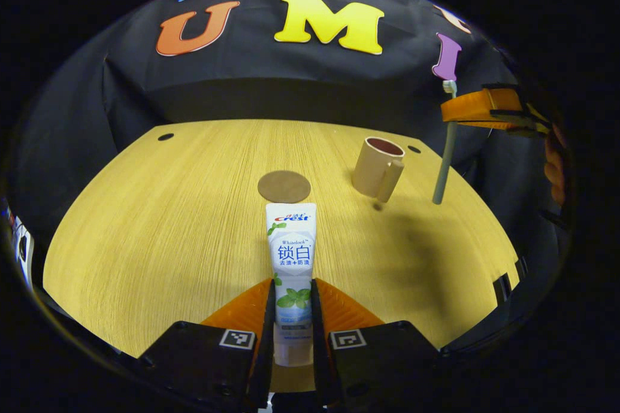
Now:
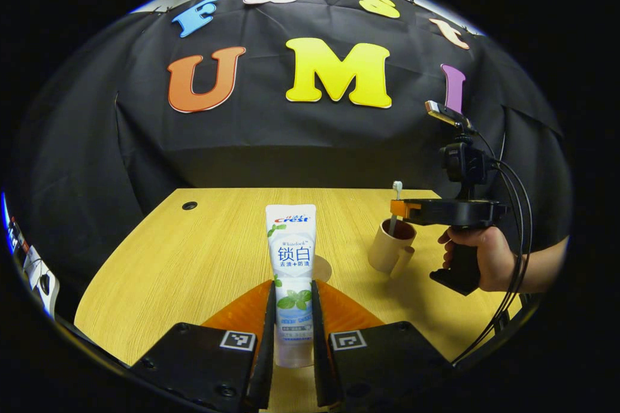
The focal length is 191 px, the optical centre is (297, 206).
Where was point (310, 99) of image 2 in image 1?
[299, 40]
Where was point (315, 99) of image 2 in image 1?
[304, 40]
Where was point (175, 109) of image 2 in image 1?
[161, 54]
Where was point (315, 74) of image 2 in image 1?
[306, 21]
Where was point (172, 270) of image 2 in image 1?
[139, 194]
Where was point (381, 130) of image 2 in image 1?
[370, 71]
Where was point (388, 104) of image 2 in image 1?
[379, 51]
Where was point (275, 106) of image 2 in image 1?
[262, 45]
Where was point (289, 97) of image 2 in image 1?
[277, 38]
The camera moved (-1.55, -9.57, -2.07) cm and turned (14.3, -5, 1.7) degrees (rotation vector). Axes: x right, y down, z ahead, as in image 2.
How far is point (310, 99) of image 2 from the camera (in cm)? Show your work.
Same point in image 1: (299, 40)
Lens distortion: too large to triangulate
Depth by eye ≈ 51.5 cm
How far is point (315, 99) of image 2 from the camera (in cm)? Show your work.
Same point in image 1: (304, 40)
Lens distortion: too large to triangulate
Depth by eye ≈ 51.6 cm
